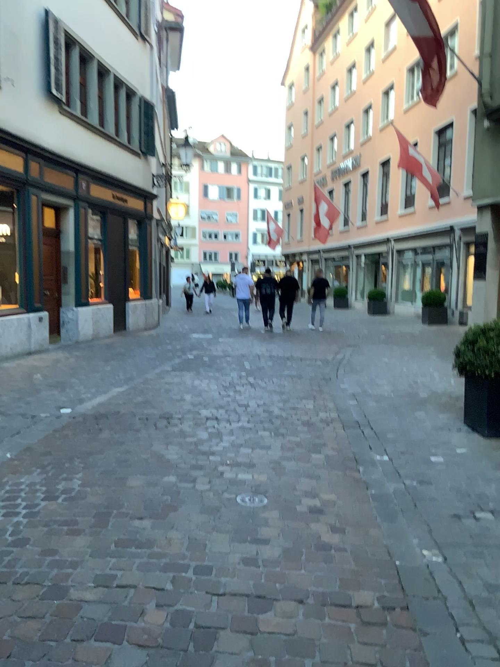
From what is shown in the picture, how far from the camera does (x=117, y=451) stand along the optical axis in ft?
13.9

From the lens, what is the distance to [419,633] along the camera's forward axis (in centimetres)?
211

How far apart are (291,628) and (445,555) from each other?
1.08m

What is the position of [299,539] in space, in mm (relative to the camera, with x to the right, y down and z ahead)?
(256, 1080, 2814)

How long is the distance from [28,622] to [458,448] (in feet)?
11.4

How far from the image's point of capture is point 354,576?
2.48m

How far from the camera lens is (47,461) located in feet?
13.2

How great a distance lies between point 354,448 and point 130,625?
2.73 metres

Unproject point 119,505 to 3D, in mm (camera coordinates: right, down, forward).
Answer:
(-735, 1019, 3156)

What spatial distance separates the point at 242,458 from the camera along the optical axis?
4.07 m

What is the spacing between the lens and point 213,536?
9.18 ft

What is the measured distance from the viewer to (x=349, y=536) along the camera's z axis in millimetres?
2867

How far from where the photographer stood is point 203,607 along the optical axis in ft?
7.15

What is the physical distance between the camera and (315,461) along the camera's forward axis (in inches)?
161

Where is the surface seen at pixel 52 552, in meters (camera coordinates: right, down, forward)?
(-0.93, 1.06, 2.61)
